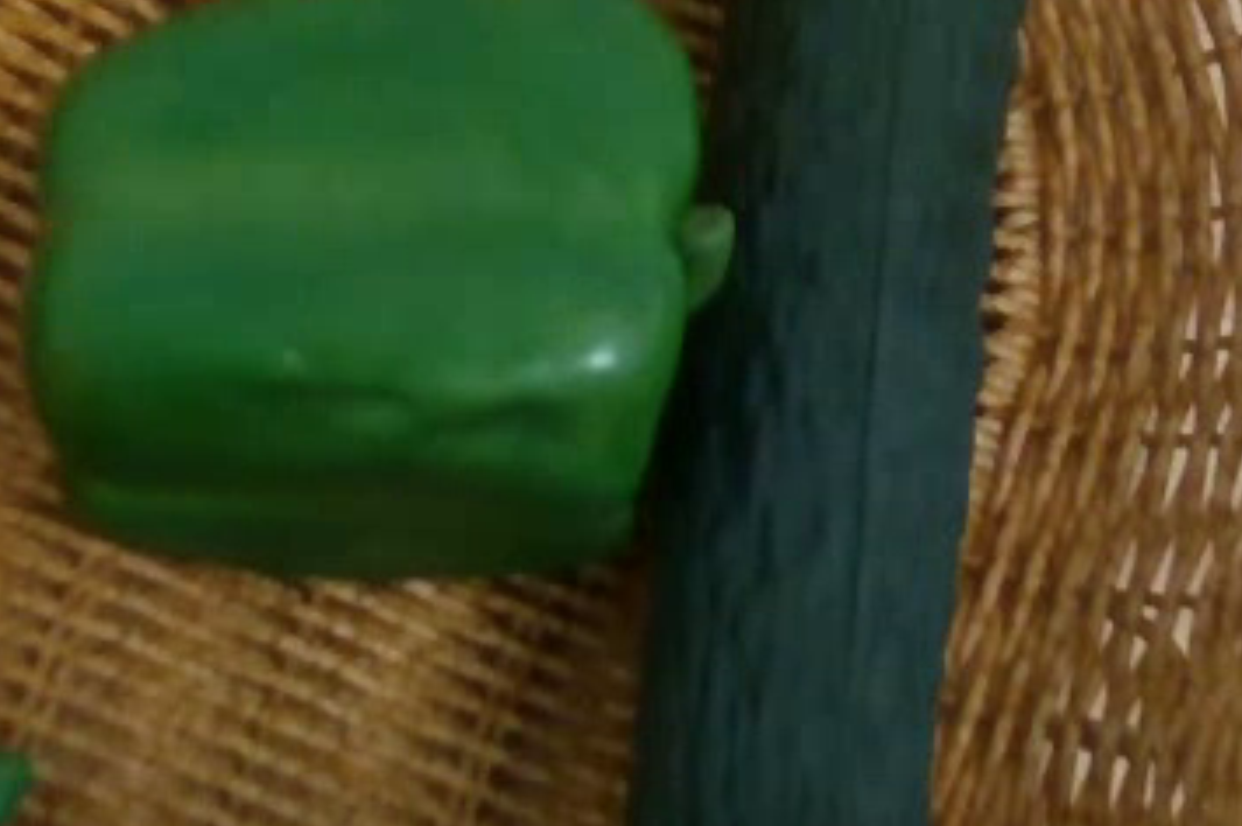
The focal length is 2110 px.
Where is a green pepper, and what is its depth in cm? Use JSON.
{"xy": [379, 250], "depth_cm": 23.6}
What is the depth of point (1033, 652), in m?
0.292
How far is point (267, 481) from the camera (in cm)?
25.3
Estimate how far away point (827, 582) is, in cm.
24.7
